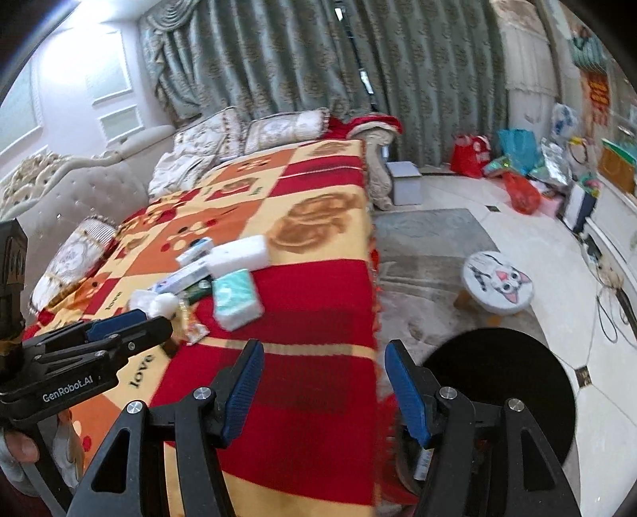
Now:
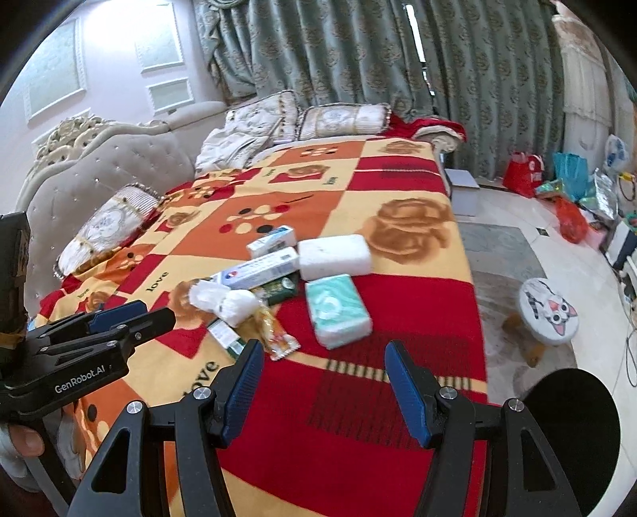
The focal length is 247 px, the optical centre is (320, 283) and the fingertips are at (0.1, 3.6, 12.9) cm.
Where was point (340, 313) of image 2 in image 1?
[231, 299]
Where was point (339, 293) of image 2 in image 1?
[233, 284]
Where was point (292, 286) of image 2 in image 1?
[208, 286]
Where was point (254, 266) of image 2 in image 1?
[179, 274]
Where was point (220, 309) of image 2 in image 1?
[150, 310]
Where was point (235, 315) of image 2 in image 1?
[159, 313]
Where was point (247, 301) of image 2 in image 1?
[168, 300]
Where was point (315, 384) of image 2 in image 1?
[218, 361]
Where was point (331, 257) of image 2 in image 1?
[233, 257]
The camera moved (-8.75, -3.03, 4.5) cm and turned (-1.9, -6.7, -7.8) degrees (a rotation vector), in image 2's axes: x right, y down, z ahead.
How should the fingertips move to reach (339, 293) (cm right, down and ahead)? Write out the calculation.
In image 1: (233, 284)
Lens distortion: small
Corrected for the turn = (233, 284) rotated by (1.9, 6.7, 7.8) degrees = (265, 266)
Parallax in x = 265 - 339 = -74 px
Pixels from centre = 265 - 320 = -55 px
Depth = (focal length × move right - pixels from centre × move ahead) / parallax = (247 × (-8.75) - (-55) × 4.5) / (-74) = (-2161.25 - (-247.5)) / (-74) = -1913.75 / (-74) = 25.9 cm
Right of the camera = (x - centre x) × depth / focal length = (339 - 320) × 25.9 / 247 = 2.0 cm
Down from the camera = (y - centre y) × depth / focal length = (293 - 283) × 25.9 / 247 = 1.0 cm
Offset = (right, down, depth) - fingertips = (2.0, 1.0, 25.9) - (0.1, 3.6, 12.9) = (1.9, -2.6, 13.0) cm
Would the fingertips close on that exact spot? no
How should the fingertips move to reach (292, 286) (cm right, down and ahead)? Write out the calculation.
In image 1: (208, 286)
Lens distortion: too large to triangulate
Depth ≈ 29.9 cm
Right of the camera = (x - centre x) × depth / focal length = (292 - 320) × 29.9 / 247 = -3.4 cm
Down from the camera = (y - centre y) × depth / focal length = (286 - 283) × 29.9 / 247 = 0.4 cm
Offset = (right, down, depth) - fingertips = (-3.4, 0.4, 29.9) - (0.1, 3.6, 12.9) = (-3.5, -3.2, 17.0) cm
Would the fingertips close on that exact spot? no
